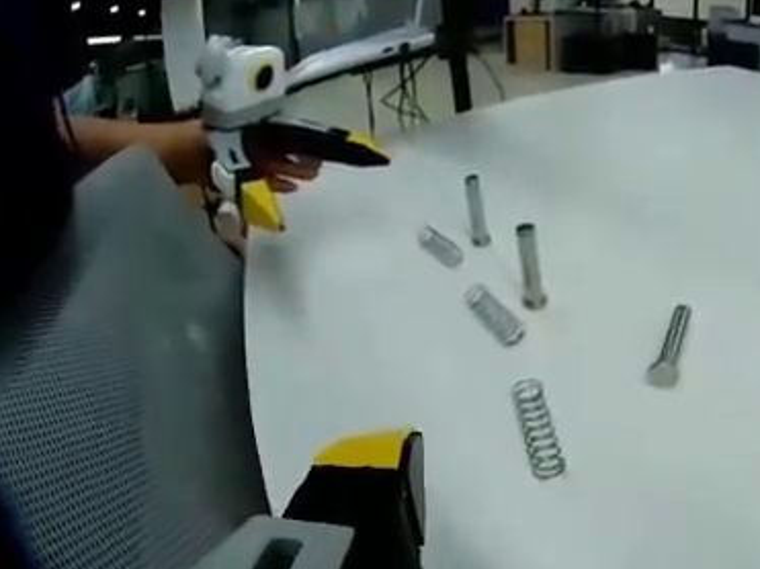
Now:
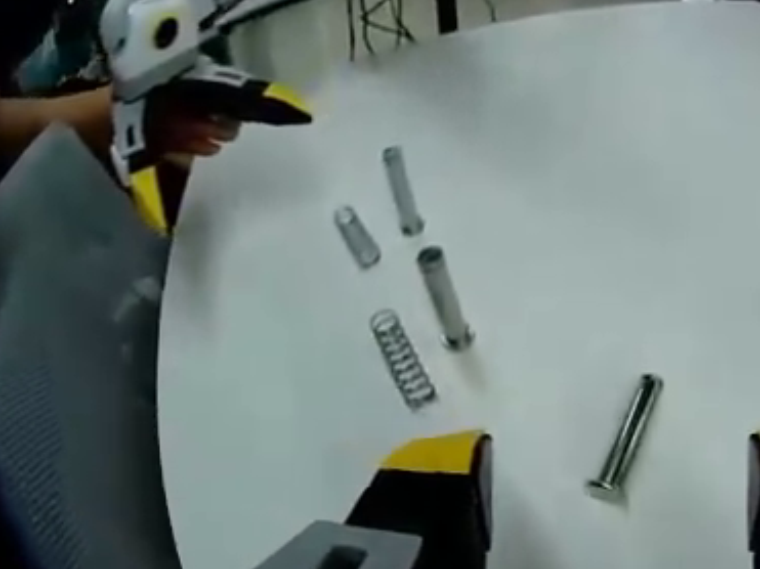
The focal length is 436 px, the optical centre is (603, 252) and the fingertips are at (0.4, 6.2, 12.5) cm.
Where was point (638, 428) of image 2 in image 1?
[678, 332]
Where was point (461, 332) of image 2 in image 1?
[539, 296]
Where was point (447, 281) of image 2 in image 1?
[534, 251]
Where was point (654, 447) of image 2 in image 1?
[691, 345]
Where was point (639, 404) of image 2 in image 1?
[676, 319]
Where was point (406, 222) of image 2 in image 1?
[478, 236]
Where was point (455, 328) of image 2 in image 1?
[535, 292]
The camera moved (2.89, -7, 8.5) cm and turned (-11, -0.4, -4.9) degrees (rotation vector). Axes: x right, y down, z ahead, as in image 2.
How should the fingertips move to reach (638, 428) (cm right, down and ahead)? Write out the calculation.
Match in image 1: (678, 332)
Lens distortion: small
Without the rotation = (678, 332) rotated by (11, 0.4, 4.9) degrees = (676, 254)
Disparity in y = 254 - 428 = -174 px
Pixels from centre = 254 - 252 = 2 px
Depth = (focal length * move down - pixels from centre * move ahead) / disparity = (436 * (-7) - 2 * 8.5) / (-174) = (-3052 - 17) / (-174) = -3069 / (-174) = 17.6 cm
Right of the camera: about 1.5 cm
Down from the camera: about 7.6 cm
From the fingertips = (right, down, depth) - fingertips = (1.5, 7.6, 17.6) - (0.4, 6.2, 12.5) = (1.1, 1.4, 5.1) cm
Would closing now pinch that exact spot? no
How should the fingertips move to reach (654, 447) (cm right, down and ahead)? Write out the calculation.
Match in image 1: (691, 345)
Lens distortion: significant, but it mostly cancels in the depth
Without the rotation = (691, 345) rotated by (11, 0.4, 4.9) degrees = (688, 267)
Disparity in y = 267 - 447 = -180 px
Pixels from centre = 267 - 252 = 15 px
Depth = (focal length * move down - pixels from centre * move ahead) / disparity = (436 * (-7) - 15 * 8.5) / (-180) = (-3052 - 127.5) / (-180) = -3179.5 / (-180) = 17.7 cm
Right of the camera: about 2.2 cm
Down from the camera: about 8.5 cm
From the fingertips = (right, down, depth) - fingertips = (2.2, 8.5, 17.7) - (0.4, 6.2, 12.5) = (1.8, 2.3, 5.2) cm
Would closing now pinch that exact spot? no
